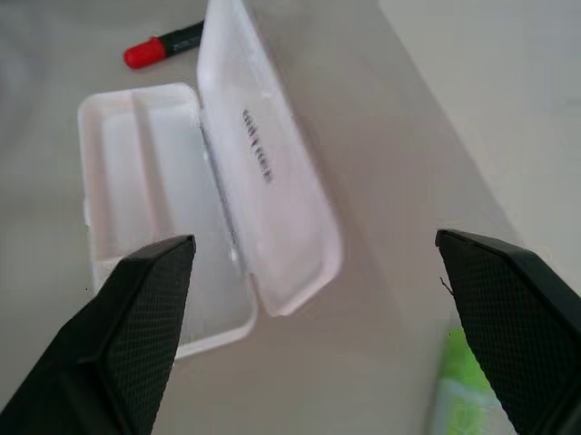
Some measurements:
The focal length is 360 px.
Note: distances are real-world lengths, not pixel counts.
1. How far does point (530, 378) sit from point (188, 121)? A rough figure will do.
27 cm
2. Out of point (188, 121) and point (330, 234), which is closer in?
Point (330, 234)
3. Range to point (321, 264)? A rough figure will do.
15 cm
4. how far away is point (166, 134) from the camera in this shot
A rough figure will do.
27 cm
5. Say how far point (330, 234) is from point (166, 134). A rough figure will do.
18 cm
